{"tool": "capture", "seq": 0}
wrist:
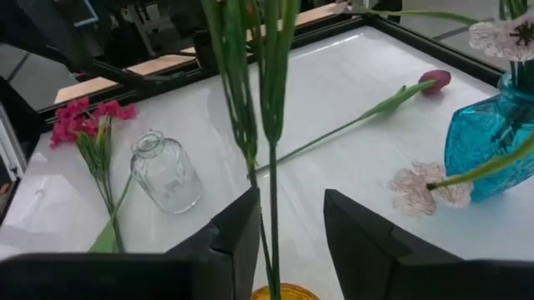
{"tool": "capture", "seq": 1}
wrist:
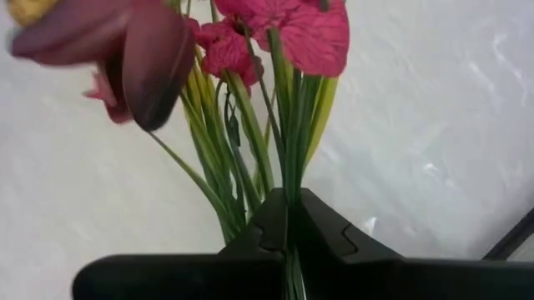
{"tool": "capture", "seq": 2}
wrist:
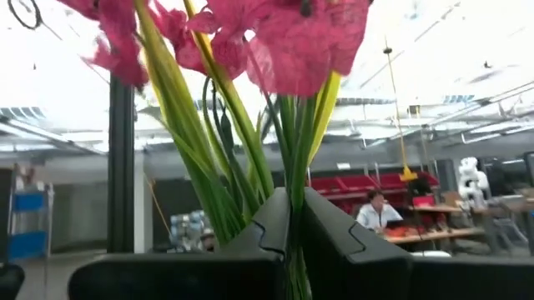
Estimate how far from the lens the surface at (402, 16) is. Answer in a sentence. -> The scene depth at the surface at (402, 16) is 322.0 cm.
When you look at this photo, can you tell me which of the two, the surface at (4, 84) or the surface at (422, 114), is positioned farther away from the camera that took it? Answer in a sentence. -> Ranking the surface at (4, 84) and the surface at (422, 114) by depth, the farther comes out as the surface at (422, 114).
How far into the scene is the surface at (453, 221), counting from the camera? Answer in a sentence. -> Relative to the camera, the surface at (453, 221) sits at a depth of 329.3 cm.
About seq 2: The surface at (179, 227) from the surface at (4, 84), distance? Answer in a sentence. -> The segment joining the surface at (179, 227) and the surface at (4, 84) has a length of 277.8 cm.
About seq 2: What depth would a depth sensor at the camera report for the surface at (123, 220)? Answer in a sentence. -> Looking through the camera, the surface at (123, 220) is about 47.8 cm away.
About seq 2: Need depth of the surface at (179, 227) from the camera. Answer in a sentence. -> From the lens, the surface at (179, 227) is about 241.0 cm away.
